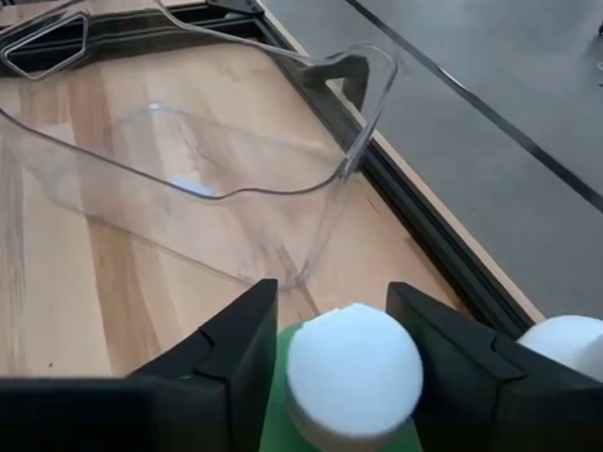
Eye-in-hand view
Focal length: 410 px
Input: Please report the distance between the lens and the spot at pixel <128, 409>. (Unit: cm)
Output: Approx. 3.5 centimetres
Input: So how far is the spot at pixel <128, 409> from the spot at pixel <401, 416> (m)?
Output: Approx. 0.054 metres
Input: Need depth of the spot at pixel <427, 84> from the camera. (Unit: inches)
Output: Approx. 82.2 inches
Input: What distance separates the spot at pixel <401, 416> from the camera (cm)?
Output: Approx. 7.3 centimetres
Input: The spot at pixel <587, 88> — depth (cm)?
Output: Approx. 217.8 centimetres
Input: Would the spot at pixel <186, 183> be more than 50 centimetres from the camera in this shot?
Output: No
